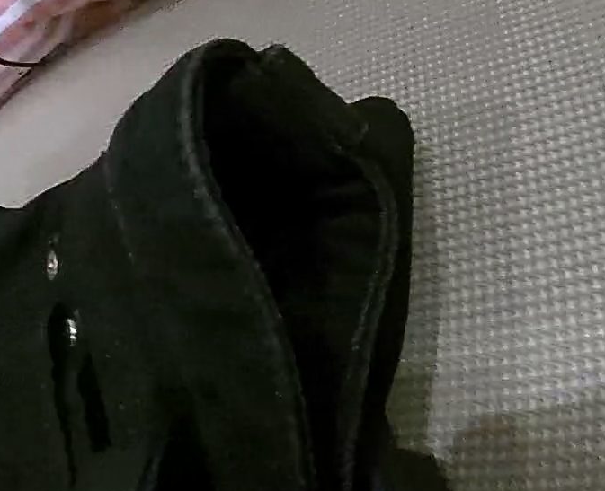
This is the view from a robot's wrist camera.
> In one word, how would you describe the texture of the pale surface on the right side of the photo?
Bumpy
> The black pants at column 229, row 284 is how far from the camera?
roughly 8.6 cm
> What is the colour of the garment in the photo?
The garment is black.
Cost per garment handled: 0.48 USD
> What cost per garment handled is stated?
0.48 USD
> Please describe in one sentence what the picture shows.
The picture shows a close view of a dark garment with stitched edges and small metallic fasteners, lying on a pale textured surface with a patterned pink fabric at the upper left.
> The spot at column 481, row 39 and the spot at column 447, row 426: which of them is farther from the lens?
the spot at column 481, row 39
